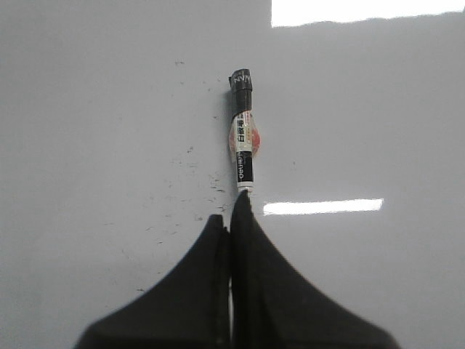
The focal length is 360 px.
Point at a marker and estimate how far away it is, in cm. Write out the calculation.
Position in the image: (244, 139)
Edge pixels: (231, 130), (256, 130)
Apparent size = 256 − 231 = 25 px
Real size ≈ 2.4 cm
Distance from the camera = focal length × real size / apparent size = 360 × 2.4 / 25 = 34.6 cm
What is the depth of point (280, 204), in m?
0.336
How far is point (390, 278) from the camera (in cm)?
32.0
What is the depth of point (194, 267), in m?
0.087
